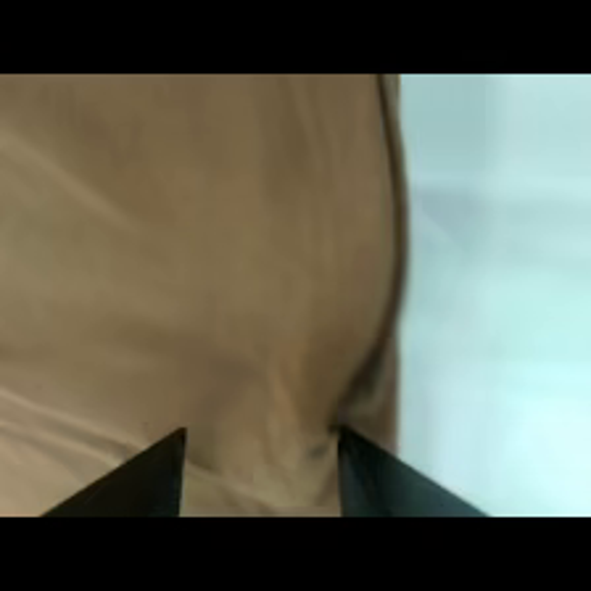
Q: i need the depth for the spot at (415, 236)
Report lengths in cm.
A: 16
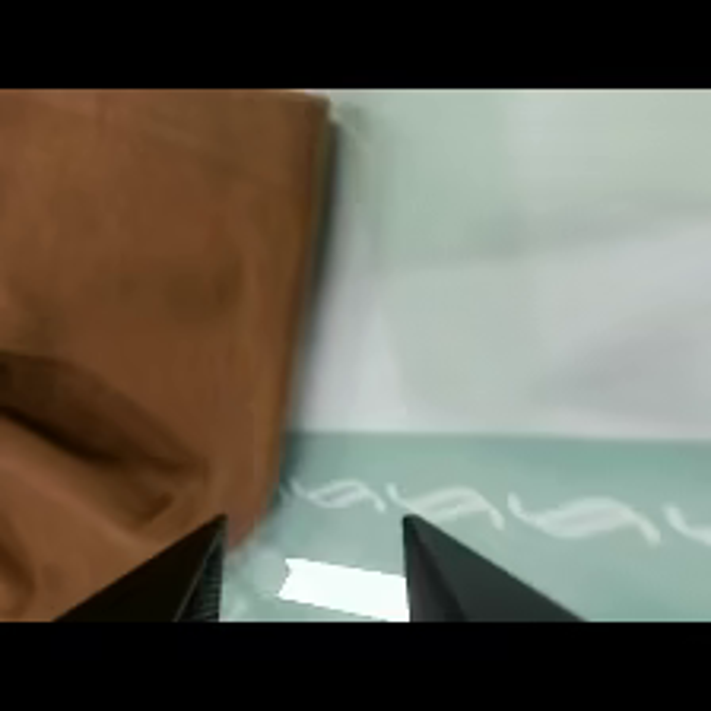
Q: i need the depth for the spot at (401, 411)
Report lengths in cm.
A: 19
